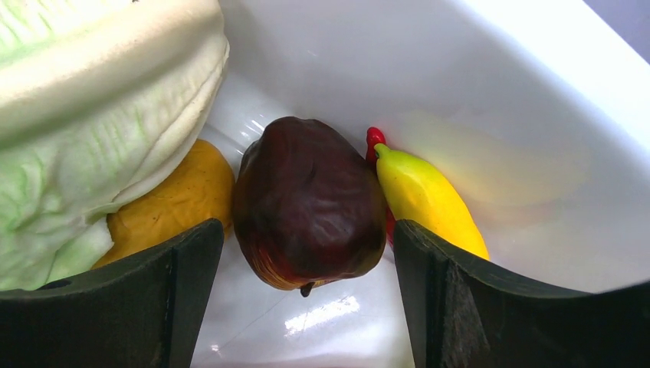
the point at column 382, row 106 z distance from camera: 134 mm
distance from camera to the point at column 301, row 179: 135 mm
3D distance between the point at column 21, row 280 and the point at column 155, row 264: 66 mm
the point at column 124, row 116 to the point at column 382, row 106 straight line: 93 mm
